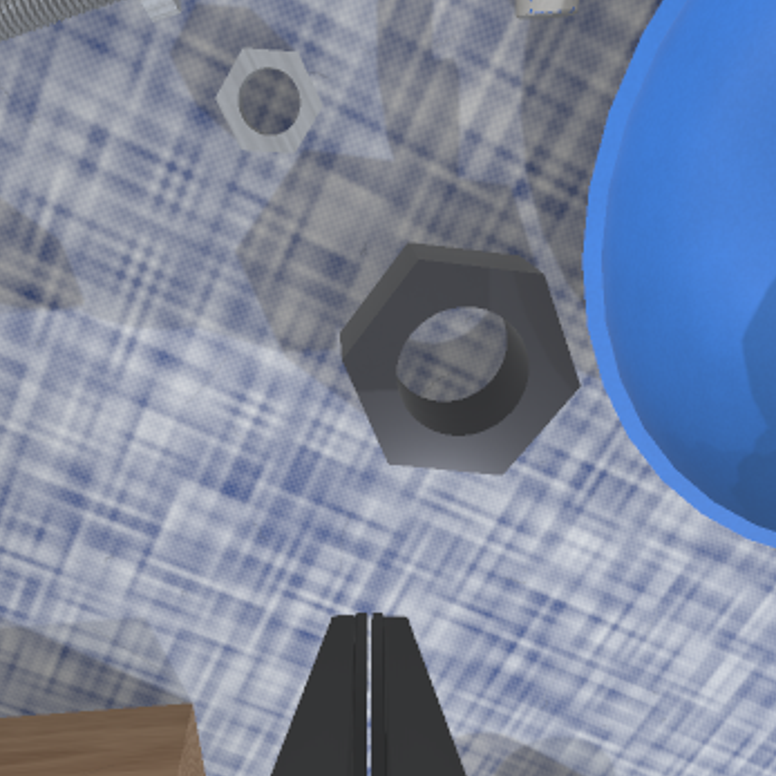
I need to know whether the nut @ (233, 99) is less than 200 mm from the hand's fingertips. yes
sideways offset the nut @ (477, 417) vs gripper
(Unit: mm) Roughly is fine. right 21
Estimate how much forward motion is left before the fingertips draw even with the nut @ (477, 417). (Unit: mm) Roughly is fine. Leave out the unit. 50
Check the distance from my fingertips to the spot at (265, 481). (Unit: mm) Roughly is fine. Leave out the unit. 61
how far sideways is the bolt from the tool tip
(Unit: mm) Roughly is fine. left 52
